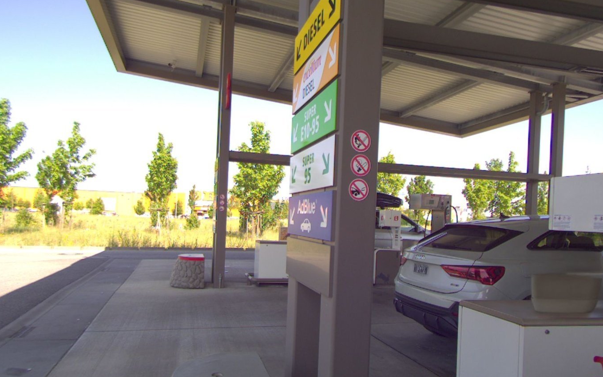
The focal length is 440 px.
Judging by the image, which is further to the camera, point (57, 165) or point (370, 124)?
point (57, 165)

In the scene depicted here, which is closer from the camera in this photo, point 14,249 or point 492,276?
point 492,276

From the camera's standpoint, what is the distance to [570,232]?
295cm

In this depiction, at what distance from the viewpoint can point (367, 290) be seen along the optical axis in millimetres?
8543

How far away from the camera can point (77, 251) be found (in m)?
13.9

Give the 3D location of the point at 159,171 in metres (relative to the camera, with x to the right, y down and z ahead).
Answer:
(-7.65, -0.88, 23.18)

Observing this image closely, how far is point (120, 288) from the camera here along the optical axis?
769 centimetres

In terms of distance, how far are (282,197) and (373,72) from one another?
1097 mm

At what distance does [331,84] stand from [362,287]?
727 cm

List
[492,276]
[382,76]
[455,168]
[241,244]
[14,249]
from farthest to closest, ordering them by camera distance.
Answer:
[241,244], [14,249], [455,168], [492,276], [382,76]

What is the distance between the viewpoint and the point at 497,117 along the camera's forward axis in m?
14.8

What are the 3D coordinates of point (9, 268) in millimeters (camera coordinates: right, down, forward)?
(-6759, 1767, 9596)

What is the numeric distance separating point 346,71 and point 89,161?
2540cm

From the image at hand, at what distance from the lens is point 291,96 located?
8.97 feet

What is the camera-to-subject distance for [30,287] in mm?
7249

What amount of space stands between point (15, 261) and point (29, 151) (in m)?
11.6

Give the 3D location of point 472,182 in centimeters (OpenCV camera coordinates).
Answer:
(1119, -36, 2973)

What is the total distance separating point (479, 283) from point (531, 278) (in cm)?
143

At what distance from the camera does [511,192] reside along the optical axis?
3304 cm

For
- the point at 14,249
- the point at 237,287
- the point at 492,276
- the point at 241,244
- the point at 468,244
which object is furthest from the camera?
the point at 241,244

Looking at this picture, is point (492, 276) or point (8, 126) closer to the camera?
point (492, 276)

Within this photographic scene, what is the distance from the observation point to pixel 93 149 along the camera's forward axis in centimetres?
2474

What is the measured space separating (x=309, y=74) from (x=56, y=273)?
28.7ft
